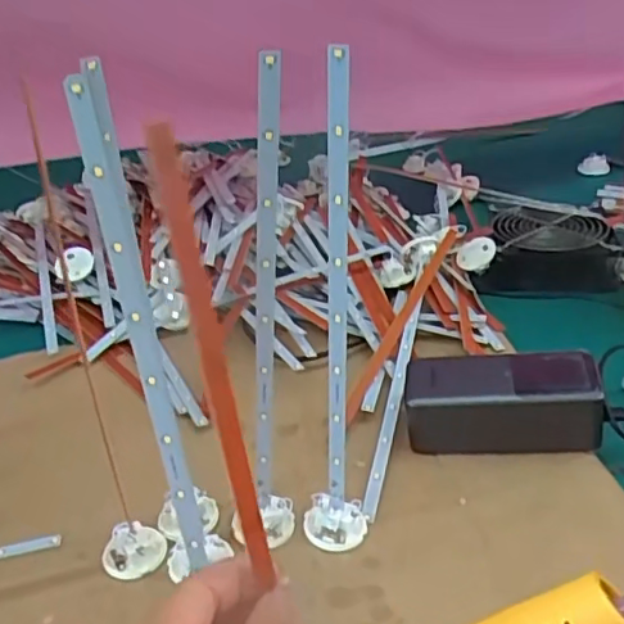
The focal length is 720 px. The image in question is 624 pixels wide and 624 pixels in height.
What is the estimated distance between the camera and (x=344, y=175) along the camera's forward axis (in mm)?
338

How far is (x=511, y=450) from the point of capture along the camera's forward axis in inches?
19.87

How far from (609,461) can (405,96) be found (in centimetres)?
76.8

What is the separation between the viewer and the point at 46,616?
42.0 cm

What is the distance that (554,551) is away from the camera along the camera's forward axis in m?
0.443

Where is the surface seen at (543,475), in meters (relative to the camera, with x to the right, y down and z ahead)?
(0.157, 0.111, 0.488)

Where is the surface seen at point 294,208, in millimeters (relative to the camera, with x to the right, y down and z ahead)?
(-19, -114, 788)

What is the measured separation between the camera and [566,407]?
477mm

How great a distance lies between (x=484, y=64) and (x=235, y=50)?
14.65 inches

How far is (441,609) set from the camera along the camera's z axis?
40.8 cm

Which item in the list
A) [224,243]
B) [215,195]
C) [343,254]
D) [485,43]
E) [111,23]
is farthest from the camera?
[111,23]

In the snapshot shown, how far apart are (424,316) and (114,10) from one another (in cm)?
80.7

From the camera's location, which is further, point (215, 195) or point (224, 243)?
point (215, 195)

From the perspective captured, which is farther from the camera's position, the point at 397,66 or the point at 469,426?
the point at 397,66

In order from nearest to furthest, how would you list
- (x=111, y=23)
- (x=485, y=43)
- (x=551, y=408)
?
1. (x=551, y=408)
2. (x=485, y=43)
3. (x=111, y=23)

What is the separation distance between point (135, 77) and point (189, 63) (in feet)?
0.443

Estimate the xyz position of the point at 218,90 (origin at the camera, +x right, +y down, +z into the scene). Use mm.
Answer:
(-149, -355, 1147)

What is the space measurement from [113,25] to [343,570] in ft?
3.326

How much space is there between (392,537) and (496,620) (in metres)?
0.171

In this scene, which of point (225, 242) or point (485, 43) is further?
point (485, 43)

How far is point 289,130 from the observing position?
115.2cm

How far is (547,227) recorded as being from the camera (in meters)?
0.727

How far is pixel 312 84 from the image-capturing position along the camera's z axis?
107.9 centimetres
